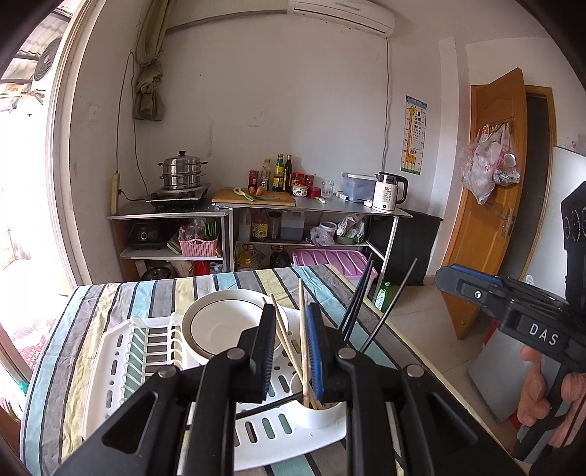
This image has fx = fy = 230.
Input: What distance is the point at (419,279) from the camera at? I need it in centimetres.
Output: 187 cm
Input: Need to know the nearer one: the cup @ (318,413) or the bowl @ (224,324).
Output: the cup
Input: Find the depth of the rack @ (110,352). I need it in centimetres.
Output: 27 cm
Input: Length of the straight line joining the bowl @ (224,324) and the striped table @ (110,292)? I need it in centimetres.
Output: 34 cm
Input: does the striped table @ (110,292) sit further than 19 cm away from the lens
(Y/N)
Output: Y
